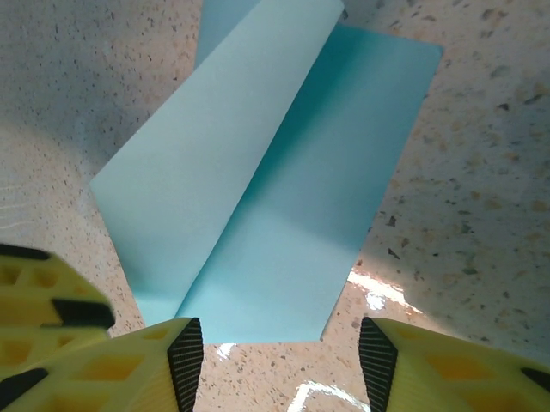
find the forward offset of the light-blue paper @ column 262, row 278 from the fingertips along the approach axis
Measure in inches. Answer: It's 1.8 inches.
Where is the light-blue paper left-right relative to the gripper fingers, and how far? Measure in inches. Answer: 0.3 inches to the left, approximately.
